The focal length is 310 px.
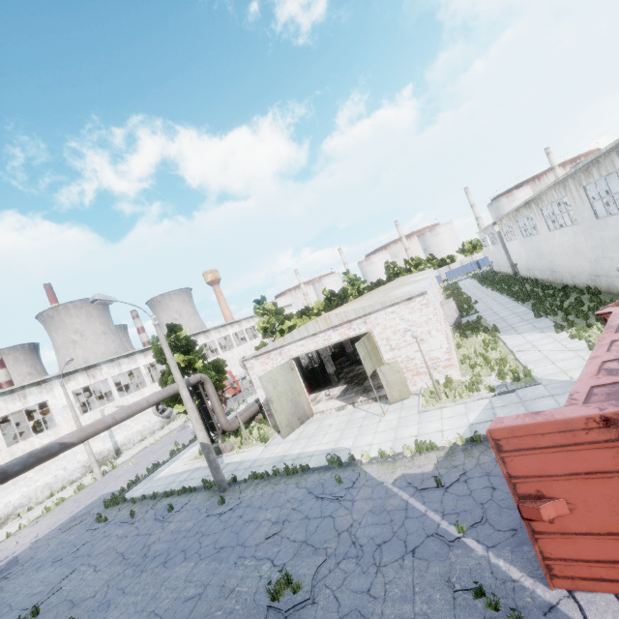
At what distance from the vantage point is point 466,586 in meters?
6.18

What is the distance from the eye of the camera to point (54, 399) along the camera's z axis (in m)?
29.1

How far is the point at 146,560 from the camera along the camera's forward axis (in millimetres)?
11648

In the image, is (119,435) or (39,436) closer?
(39,436)

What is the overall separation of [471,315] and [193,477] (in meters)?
27.0

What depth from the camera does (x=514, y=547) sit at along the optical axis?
658cm

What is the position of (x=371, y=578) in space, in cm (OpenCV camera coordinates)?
(146, 629, 723)

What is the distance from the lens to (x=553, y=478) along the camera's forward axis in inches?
206

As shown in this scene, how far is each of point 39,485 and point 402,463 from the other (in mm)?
31438

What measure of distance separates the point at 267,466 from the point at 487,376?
11.5m

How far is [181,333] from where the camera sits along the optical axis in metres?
21.7

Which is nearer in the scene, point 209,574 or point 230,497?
point 209,574

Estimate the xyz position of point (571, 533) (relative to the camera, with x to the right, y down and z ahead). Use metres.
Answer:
(4.47, 3.83, 5.29)

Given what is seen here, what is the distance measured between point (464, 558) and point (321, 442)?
9349 millimetres

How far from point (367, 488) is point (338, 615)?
161 inches

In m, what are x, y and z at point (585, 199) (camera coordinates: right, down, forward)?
(16.14, -6.42, 18.09)

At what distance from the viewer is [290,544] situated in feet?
30.9

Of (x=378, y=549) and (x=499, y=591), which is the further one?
(x=378, y=549)

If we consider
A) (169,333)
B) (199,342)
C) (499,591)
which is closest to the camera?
(499,591)

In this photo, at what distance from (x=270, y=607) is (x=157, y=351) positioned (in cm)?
1743

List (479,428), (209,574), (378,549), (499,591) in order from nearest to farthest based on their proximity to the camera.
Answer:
(499,591), (378,549), (209,574), (479,428)

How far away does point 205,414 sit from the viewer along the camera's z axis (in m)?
20.7

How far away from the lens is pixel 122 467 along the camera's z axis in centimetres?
2686
